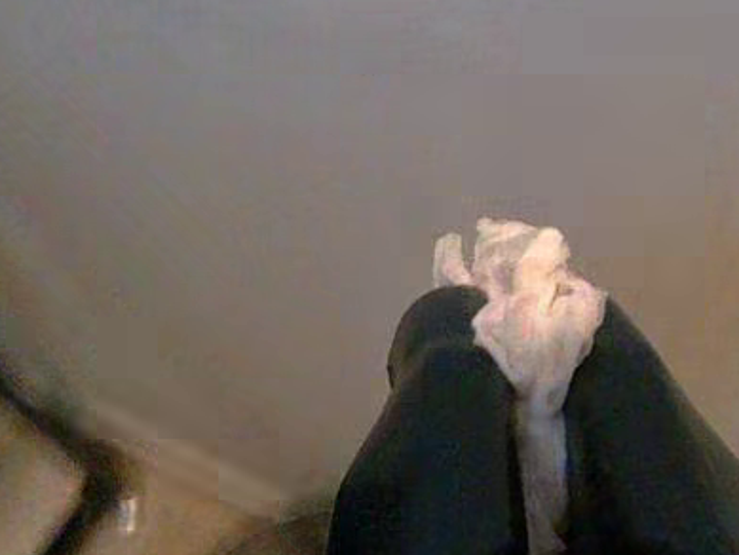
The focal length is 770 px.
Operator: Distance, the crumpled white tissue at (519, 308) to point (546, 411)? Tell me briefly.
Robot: Close to 0.4 in.
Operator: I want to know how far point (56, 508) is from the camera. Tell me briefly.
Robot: About 34.9 in.
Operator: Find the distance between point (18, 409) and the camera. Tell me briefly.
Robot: Somewhere near 31.9 in.
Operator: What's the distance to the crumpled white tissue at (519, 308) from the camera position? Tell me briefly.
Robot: Depth: 2.9 in.
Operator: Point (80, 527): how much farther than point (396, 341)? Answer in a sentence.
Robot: I'd say 32.2 in.
